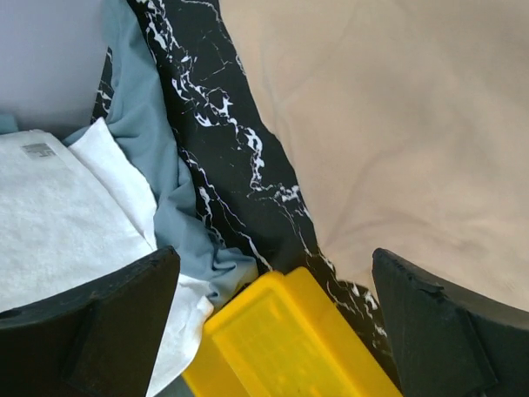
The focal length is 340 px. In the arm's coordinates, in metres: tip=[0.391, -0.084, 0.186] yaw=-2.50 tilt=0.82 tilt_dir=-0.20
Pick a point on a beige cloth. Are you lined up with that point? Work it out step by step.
Beige cloth: at (411, 109)
Spot straight below the gripper: (392, 191)
Offset right in the picture ≈ 0.006 m
Offset up in the picture ≈ 0.064 m
Picture right, in the arm's axes = (cos(yaw), sin(yaw)) = (cos(-2.50), sin(-2.50)) = (-0.801, -0.598)
Picture up, in the arm's axes = (-sin(yaw), cos(yaw)) = (0.598, -0.801)
Move = offset right × picture right + offset up × picture up = 0.006 × (-0.801, -0.598) + 0.064 × (0.598, -0.801) = (0.033, -0.055) m
Goal = tip + move = (0.391, -0.084) + (0.033, -0.055) = (0.424, -0.139) m
Distance to move = √(0.033² + (-0.055)²) = 0.064 m
Lined up (within 0.02 m)? 0.064 ≥ 0.02, so no
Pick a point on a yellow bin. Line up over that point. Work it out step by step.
Yellow bin: at (281, 354)
Spot straight below the gripper: (392, 191)
Offset right in the picture ≈ -0.114 m
Offset up in the picture ≈ -0.222 m
Picture right, in the arm's axes = (cos(yaw), sin(yaw)) = (cos(-2.50), sin(-2.50)) = (-0.801, -0.598)
Picture up, in the arm's axes = (-sin(yaw), cos(yaw)) = (0.598, -0.801)
Move = offset right × picture right + offset up × picture up = -0.114 × (-0.801, -0.598) + (-0.222) × (0.598, -0.801) = (-0.041, 0.246) m
Goal = tip + move = (0.391, -0.084) + (-0.041, 0.246) = (0.350, 0.162) m
Distance to move = √((-0.041)² + 0.246²) = 0.249 m
Lined up to begin with (within 0.02 m)? 0.249 ≥ 0.02, so no
